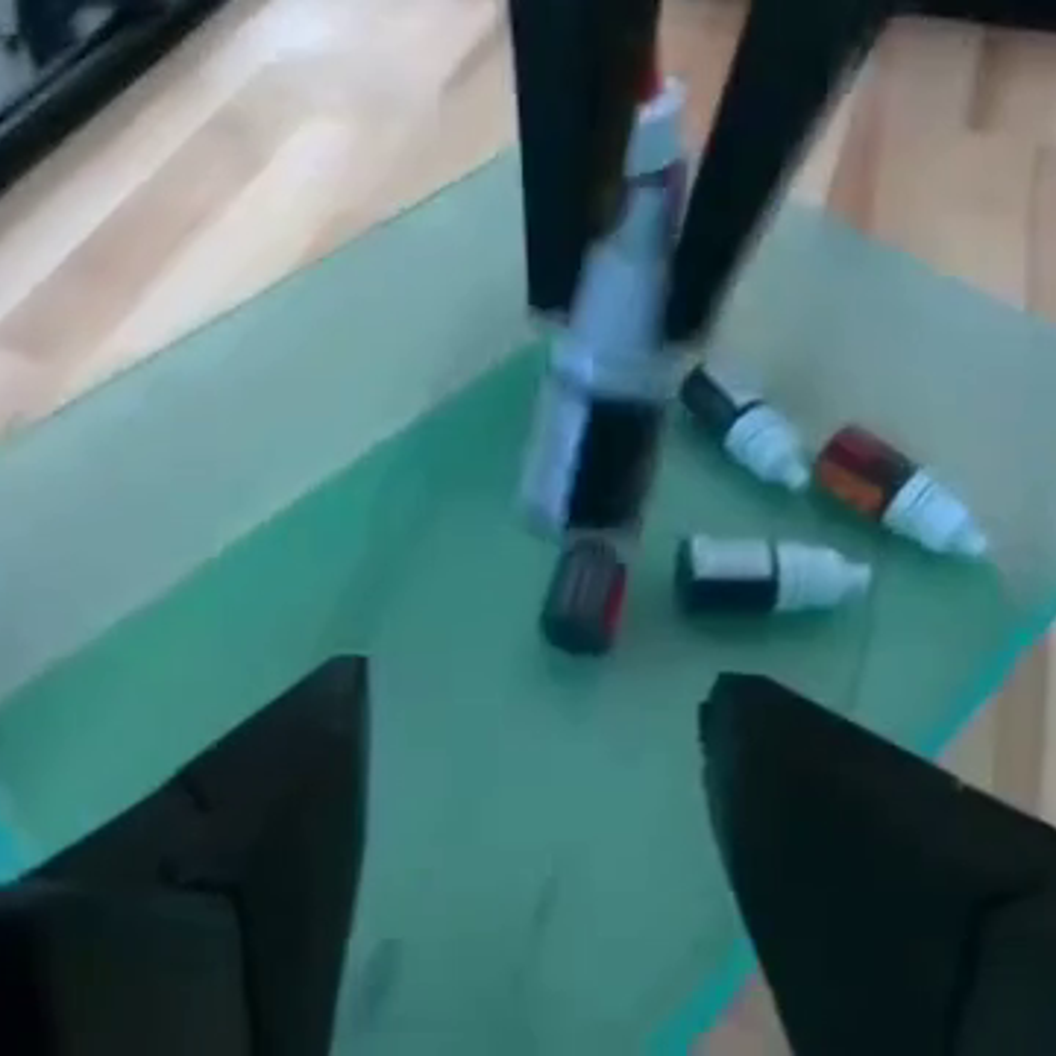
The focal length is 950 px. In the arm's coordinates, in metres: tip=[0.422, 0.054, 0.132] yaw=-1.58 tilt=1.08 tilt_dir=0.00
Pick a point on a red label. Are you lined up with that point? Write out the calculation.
Red label: at (872, 479)
Where the gripper would land if lowered vertically: (518, 1011)
Error right in the image ≈ 0.100 m
Error up in the image ≈ 0.126 m
Image right, in the arm's axes = (cos(yaw), sin(yaw)) = (cos(-1.58), sin(-1.58)) = (-0.009, -1.000)
Image up, in the arm's axes = (-sin(yaw), cos(yaw)) = (1.000, -0.009)
Move = error right * image right + error up * image up = 0.100 * (-0.009, -1.000) + 0.126 * (1.000, -0.009) = (0.125, -0.101) m
New position = tip + move = (0.422, 0.054) + (0.125, -0.101) = (0.547, -0.047) m
Length of the move = sqrt(0.125^2 + (-0.101)^2) = 0.161 m
Lined up (within 0.02 m)? 0.161 >= 0.02, so no
